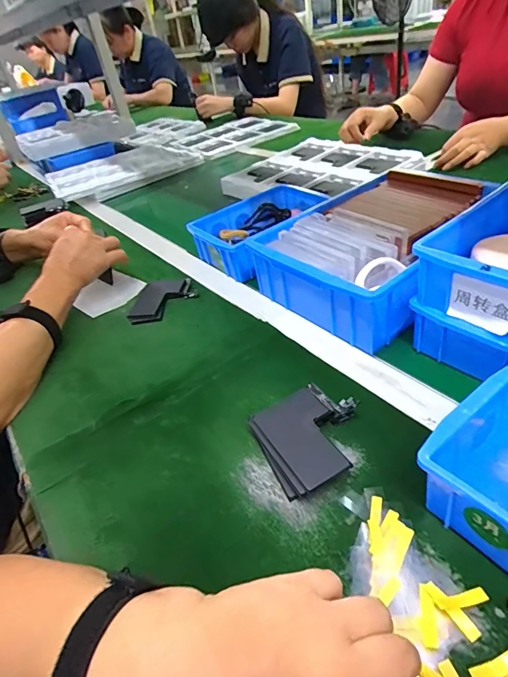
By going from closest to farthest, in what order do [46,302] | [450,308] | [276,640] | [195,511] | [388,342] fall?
[276,640] → [195,511] → [450,308] → [388,342] → [46,302]

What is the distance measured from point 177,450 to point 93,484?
0.08 m

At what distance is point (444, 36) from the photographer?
96.8 cm

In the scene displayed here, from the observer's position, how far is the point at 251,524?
31.1cm

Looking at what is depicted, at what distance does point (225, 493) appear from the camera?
334 millimetres

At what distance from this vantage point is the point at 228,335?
502 millimetres

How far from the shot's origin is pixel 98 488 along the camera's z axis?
355mm

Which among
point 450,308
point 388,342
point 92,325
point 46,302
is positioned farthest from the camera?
point 92,325

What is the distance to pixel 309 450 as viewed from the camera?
1.089 feet

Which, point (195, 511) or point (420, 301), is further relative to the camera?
point (420, 301)

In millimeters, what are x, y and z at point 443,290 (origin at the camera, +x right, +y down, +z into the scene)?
(166, -42, 360)

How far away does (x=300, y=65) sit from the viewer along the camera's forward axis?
5.026 ft

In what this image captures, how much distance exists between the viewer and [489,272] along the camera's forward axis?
1.017 ft

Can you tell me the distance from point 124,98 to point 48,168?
1283mm

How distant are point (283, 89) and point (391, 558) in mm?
1670

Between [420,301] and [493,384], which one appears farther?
[420,301]

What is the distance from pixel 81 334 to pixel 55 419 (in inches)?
6.12

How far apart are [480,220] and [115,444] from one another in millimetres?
418

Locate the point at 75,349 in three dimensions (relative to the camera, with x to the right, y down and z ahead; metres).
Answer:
(-0.229, 0.014, 0.528)

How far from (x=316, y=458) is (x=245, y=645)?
164 mm

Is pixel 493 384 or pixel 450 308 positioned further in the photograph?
pixel 450 308

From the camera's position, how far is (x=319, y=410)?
359mm

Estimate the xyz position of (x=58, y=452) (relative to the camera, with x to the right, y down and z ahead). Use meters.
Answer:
(-0.188, 0.110, 0.395)
